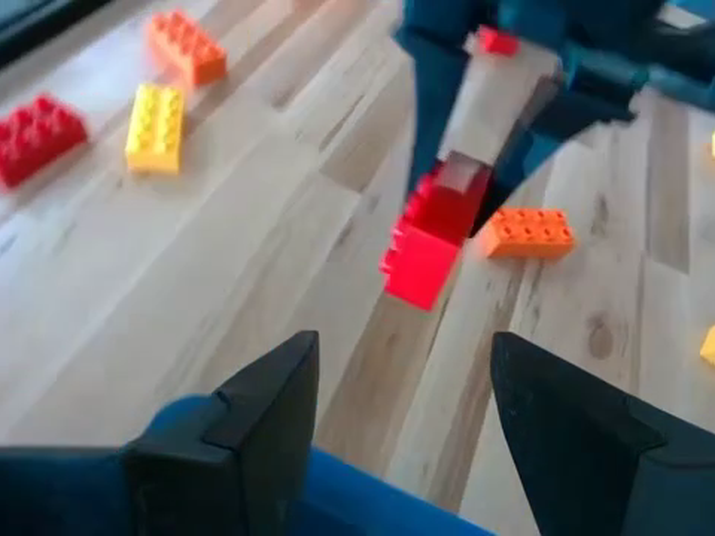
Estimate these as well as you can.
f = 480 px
Grasp planning: width of the yellow brick located at (152, 146)? In mm, please. Leave out the unit.

32

Which has the larger depth value, the yellow brick located at (152, 146) or the orange block located at (182, 45)?

orange block

